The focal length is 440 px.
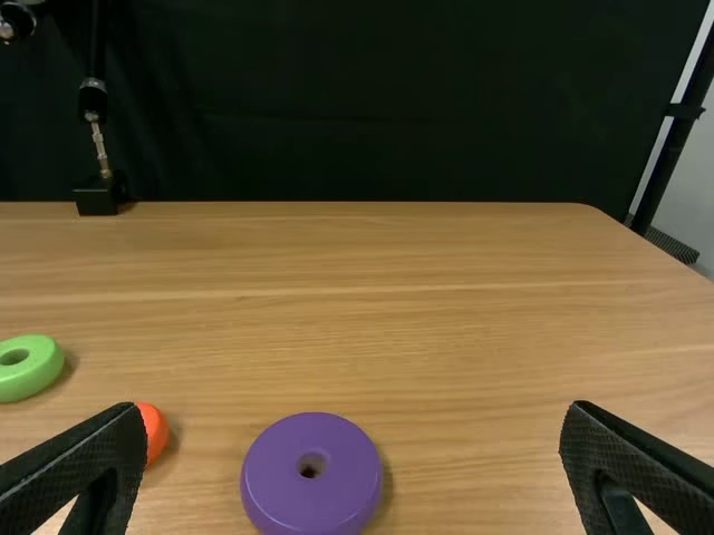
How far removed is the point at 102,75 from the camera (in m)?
0.556

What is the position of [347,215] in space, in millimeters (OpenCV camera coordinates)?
(-3, -72, 580)

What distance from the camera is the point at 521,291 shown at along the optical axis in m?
0.438

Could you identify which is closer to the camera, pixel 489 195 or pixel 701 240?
pixel 489 195

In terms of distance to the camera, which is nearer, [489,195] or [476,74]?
[476,74]

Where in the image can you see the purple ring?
[314,495]

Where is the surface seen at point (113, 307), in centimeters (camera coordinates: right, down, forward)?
(-21.1, 3.4, 38.4)

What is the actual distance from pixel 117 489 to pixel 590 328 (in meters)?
0.402

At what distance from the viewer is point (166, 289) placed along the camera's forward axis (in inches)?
16.16

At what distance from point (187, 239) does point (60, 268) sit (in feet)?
0.425

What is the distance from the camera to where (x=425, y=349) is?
354 millimetres

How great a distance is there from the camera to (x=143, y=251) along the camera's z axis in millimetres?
471

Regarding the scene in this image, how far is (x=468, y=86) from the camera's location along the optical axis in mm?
665

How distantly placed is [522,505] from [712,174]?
184.6 centimetres

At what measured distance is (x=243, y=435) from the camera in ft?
0.899

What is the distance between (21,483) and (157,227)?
502 millimetres

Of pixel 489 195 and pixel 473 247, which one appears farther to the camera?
pixel 489 195

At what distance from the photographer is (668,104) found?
717 mm
